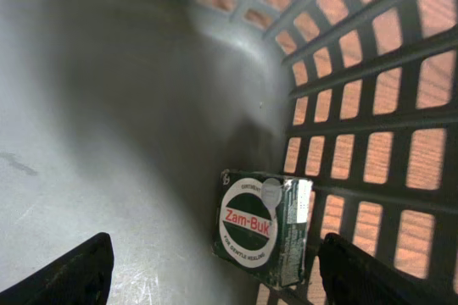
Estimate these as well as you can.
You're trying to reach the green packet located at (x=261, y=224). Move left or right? right
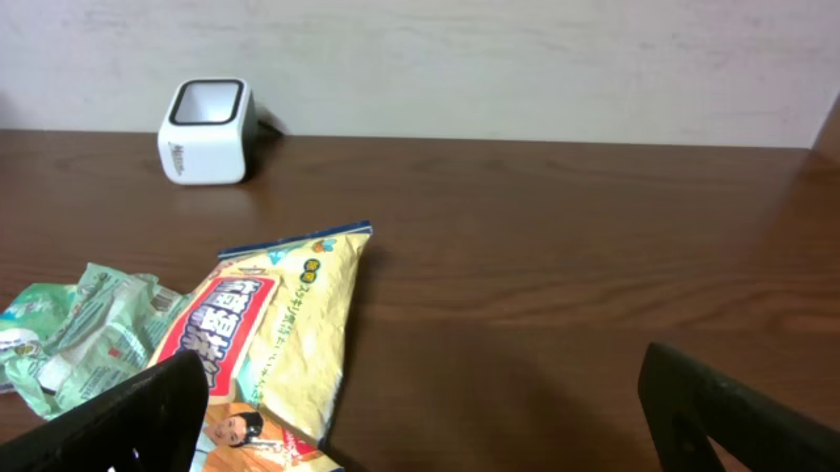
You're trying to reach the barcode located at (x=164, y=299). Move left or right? left
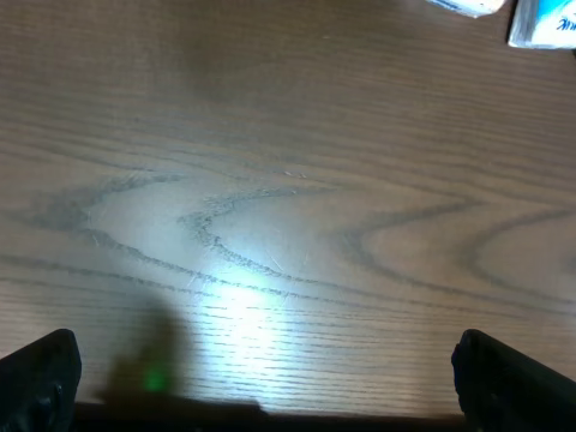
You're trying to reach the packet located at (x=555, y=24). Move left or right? right
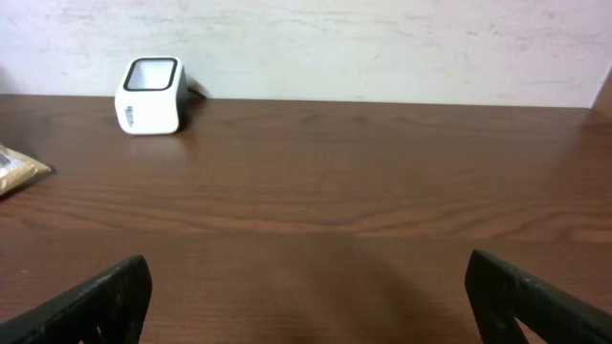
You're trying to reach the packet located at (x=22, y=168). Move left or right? left
